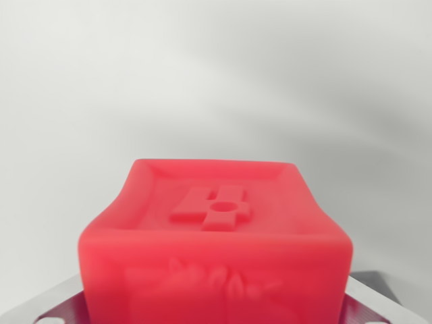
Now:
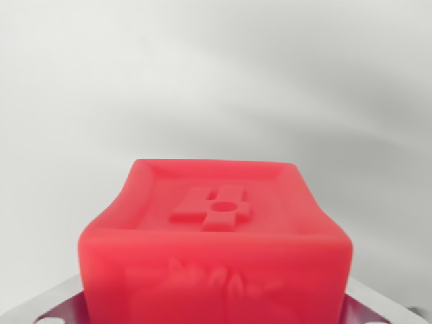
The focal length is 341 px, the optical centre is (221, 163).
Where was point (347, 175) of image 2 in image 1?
[306, 126]
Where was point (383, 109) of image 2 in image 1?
[343, 55]
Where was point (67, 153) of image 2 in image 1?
[12, 92]
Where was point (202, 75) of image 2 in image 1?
[156, 11]
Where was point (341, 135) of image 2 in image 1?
[300, 82]
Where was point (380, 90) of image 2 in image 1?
[341, 34]
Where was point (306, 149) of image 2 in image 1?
[264, 97]
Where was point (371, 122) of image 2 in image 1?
[331, 69]
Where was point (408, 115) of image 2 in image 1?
[369, 63]
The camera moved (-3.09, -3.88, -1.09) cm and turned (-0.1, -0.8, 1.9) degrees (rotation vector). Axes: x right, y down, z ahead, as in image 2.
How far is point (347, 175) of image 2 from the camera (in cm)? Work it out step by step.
Same point in image 1: (306, 126)
Lens distortion: small
Corrected for the turn = (306, 126) rotated by (0.1, 0.8, -1.9) degrees = (310, 122)
Parallax in y = 122 - 175 = -53 px
Pixels from centre = 122 - 163 = -41 px
Depth = (focal length * move down - pixels from centre * move ahead) / parallax = (341 * (-3.88) - (-41) * (-1.09)) / (-53) = (-1323.08 - 44.69) / (-53) = -1367.77 / (-53) = 25.8 cm
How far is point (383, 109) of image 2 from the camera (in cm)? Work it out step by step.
Same point in image 1: (343, 55)
Lens distortion: small
Corrected for the turn = (343, 55) rotated by (0.1, 0.8, -1.9) degrees = (345, 50)
Parallax in y = 50 - 109 = -59 px
Pixels from centre = 50 - 163 = -113 px
Depth = (focal length * move down - pixels from centre * move ahead) / parallax = (341 * (-3.88) - (-113) * (-1.09)) / (-59) = (-1323.08 - 123.17) / (-59) = -1446.25 / (-59) = 24.5 cm
